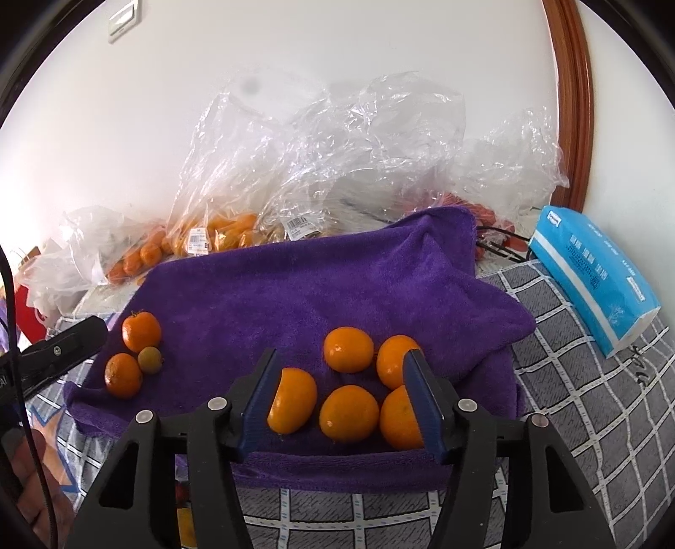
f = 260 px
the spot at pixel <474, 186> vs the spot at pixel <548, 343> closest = the spot at pixel <548, 343>
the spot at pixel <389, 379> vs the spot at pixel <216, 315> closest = the spot at pixel <389, 379>
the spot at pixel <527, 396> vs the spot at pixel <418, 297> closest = the spot at pixel <527, 396>
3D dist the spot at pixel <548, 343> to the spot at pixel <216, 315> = 299 millimetres
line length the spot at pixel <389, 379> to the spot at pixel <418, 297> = 84 millimetres
